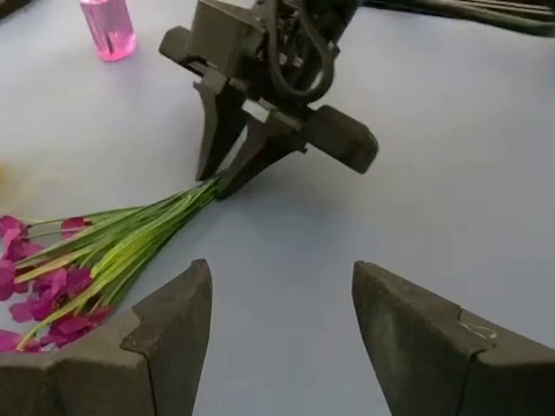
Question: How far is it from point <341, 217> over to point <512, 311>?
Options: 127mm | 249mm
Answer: 127mm

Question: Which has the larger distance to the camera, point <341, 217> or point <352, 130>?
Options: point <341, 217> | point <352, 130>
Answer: point <341, 217>

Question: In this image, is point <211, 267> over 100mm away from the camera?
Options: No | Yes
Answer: Yes

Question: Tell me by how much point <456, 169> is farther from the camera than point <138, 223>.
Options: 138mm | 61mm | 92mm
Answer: 61mm

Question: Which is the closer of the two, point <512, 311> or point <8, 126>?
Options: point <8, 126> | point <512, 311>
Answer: point <512, 311>

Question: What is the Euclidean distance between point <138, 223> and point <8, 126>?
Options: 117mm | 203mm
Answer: 203mm

